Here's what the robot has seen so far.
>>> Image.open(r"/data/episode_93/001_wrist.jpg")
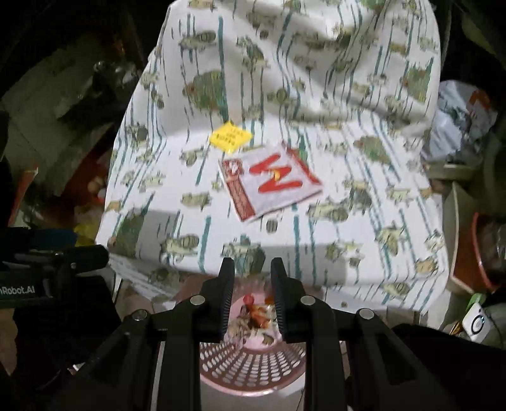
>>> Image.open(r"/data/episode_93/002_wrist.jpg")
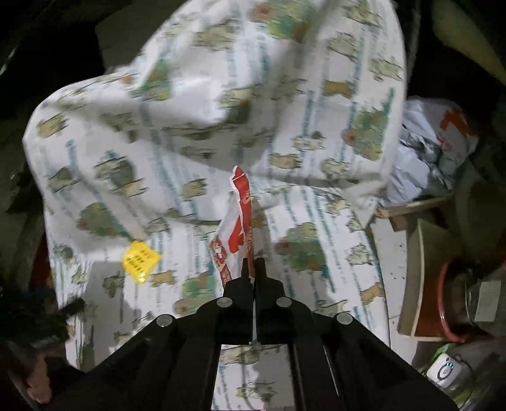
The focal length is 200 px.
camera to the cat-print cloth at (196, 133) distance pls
The cat-print cloth at (196, 133) appears at a camera distance of 7.0 inches.

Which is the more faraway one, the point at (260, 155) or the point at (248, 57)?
Ranking the point at (260, 155) and the point at (248, 57) by depth, the farther comes out as the point at (260, 155).

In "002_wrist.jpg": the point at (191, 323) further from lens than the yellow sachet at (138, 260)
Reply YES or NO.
NO

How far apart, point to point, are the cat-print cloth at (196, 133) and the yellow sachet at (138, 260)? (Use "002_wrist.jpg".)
Measured in 3D, the distance from the cat-print cloth at (196, 133) to the yellow sachet at (138, 260) is 8.4 inches.

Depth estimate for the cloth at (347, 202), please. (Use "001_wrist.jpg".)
Looking through the camera, the cloth at (347, 202) is about 9.0 inches away.

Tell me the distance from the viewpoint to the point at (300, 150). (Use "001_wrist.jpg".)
The point at (300, 150) appears at a camera distance of 11.2 inches.

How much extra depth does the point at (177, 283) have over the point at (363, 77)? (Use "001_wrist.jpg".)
The depth of the point at (177, 283) minus the depth of the point at (363, 77) comes out to 5.5 inches.

